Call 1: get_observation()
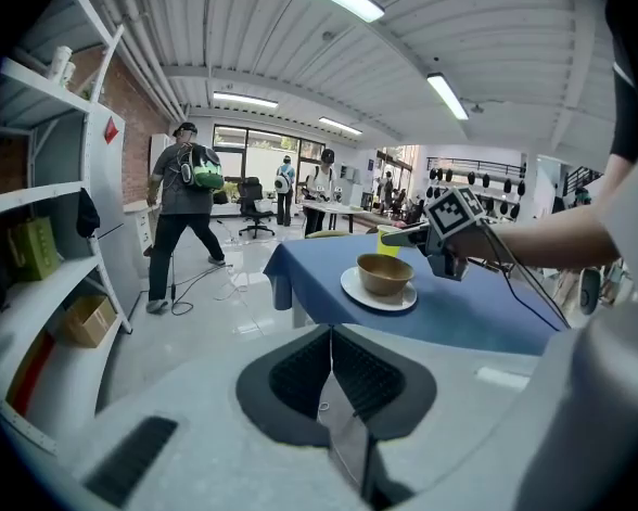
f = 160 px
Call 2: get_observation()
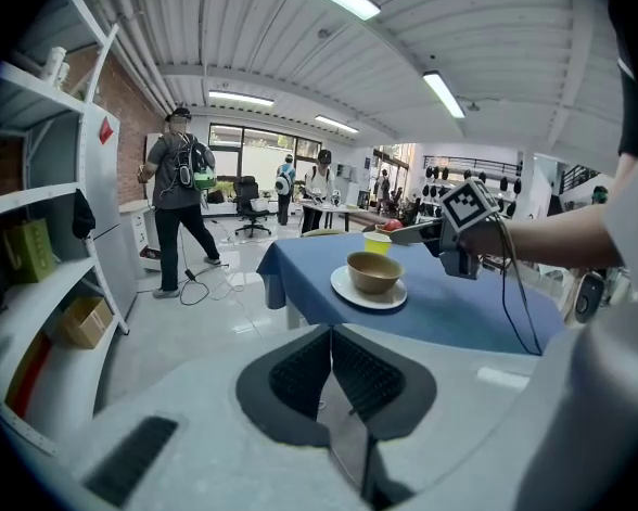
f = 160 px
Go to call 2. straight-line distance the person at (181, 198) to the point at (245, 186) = 2.03 meters
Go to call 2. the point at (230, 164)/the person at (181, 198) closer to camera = the person at (181, 198)
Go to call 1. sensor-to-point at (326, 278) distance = 0.35 meters
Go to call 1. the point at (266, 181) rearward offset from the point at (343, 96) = 2.20 meters
